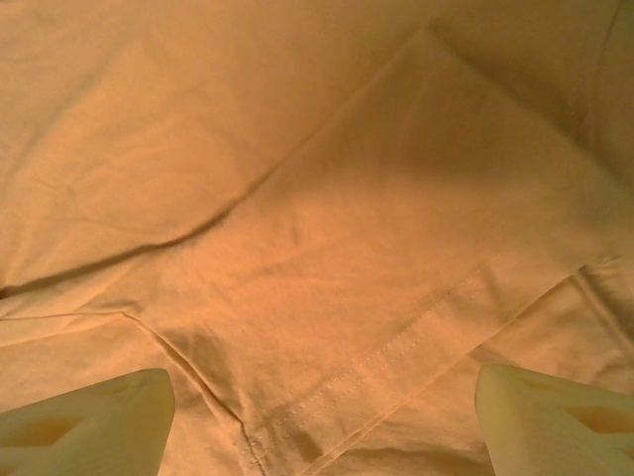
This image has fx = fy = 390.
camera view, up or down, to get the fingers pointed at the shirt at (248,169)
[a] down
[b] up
b
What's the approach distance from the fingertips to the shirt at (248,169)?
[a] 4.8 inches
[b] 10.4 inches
a
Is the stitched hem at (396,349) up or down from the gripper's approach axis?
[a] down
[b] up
a
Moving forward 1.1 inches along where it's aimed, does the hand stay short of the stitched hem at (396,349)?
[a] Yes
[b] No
a
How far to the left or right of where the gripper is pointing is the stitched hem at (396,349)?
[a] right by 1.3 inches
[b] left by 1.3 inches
a
